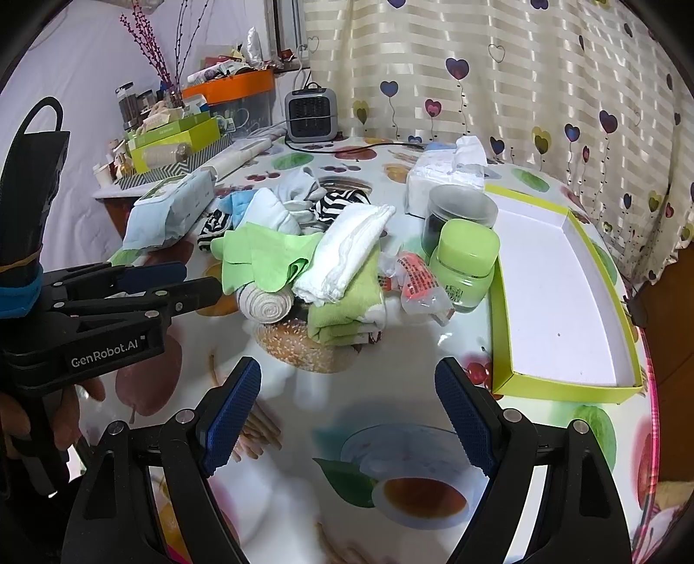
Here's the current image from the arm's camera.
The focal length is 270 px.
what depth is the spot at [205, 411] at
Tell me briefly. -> The spot at [205, 411] has a depth from the camera of 7.3 centimetres.
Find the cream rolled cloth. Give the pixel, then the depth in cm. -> [265, 304], 18.0 centimetres
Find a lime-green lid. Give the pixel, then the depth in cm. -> [466, 265], 17.7 centimetres
